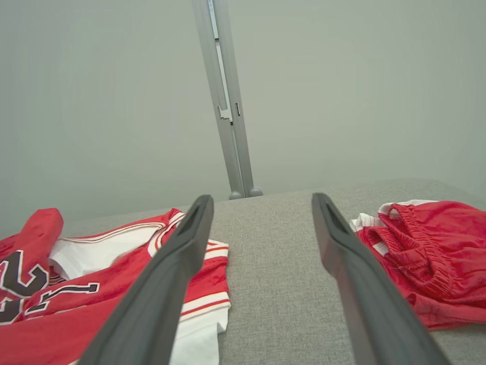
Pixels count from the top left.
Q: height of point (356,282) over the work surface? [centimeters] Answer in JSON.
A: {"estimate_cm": 15.5}
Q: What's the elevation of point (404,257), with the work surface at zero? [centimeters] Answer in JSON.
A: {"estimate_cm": 4.1}
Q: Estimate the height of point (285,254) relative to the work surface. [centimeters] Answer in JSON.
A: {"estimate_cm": 0.0}
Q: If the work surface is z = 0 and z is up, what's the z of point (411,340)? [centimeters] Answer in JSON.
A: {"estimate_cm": 15.4}
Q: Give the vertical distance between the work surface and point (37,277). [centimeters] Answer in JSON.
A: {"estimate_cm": 2.2}
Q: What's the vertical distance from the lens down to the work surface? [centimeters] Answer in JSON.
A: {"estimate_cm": 21.1}
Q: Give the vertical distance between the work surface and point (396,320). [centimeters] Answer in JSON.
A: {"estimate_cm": 15.4}
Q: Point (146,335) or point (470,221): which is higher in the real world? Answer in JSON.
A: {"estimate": "point (146,335)"}
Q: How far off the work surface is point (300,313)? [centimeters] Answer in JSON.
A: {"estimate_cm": 0.0}
